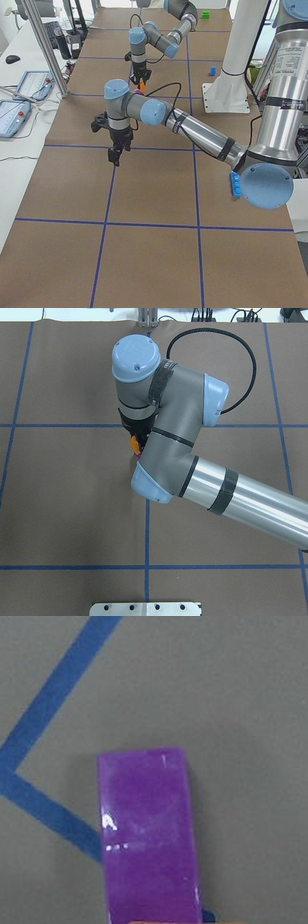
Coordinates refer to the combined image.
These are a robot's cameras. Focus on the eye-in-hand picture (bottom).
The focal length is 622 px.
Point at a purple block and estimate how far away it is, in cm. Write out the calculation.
Location: (148, 840)
Edge pixels: (105, 894), (199, 885)
Apparent size = √((199 − 105)² + (894 − 885)²) = 94 px
Real size ≈ 3.1 cm
Distance from the camera = focal length × real size / apparent size = 622 × 3.1 / 94 = 20.5 cm
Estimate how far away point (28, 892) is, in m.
0.237
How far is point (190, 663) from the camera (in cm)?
23.3
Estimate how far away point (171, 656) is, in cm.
23.3
